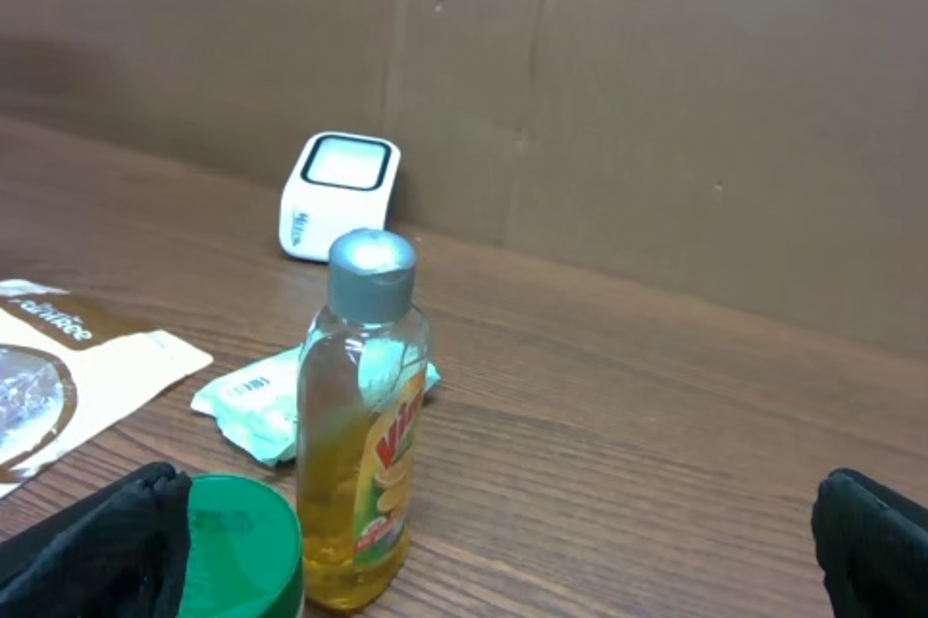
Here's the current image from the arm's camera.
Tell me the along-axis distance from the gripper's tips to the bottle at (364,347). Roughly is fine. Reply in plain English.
About 12 centimetres, forward only.
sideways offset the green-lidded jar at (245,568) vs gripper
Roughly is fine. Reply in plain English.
Looks like 8 centimetres to the left.
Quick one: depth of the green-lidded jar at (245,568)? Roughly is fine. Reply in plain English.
Looks like 19 centimetres.
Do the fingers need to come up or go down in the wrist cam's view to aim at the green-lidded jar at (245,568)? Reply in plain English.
The gripper should go down.
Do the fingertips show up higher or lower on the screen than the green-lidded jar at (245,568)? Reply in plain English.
In the image, the fingertips appear higher than the green-lidded jar at (245,568).
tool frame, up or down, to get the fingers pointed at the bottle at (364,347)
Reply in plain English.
Move down.
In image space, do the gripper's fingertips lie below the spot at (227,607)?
No.
